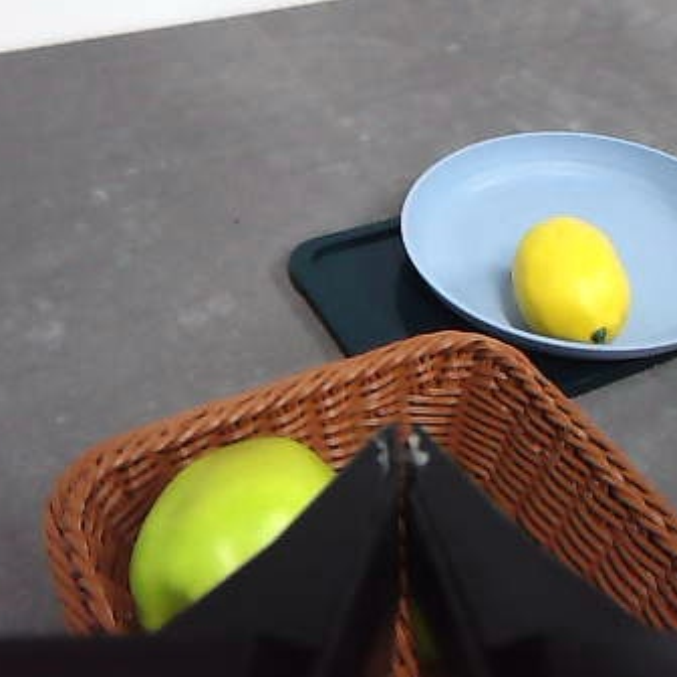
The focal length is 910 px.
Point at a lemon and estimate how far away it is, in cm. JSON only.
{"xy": [573, 291], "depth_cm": 45.4}
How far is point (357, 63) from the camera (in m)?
0.740
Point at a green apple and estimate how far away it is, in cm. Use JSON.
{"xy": [232, 502], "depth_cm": 29.4}
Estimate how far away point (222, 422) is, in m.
0.349
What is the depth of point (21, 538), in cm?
37.9
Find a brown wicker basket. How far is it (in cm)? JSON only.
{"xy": [551, 468], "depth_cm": 36.3}
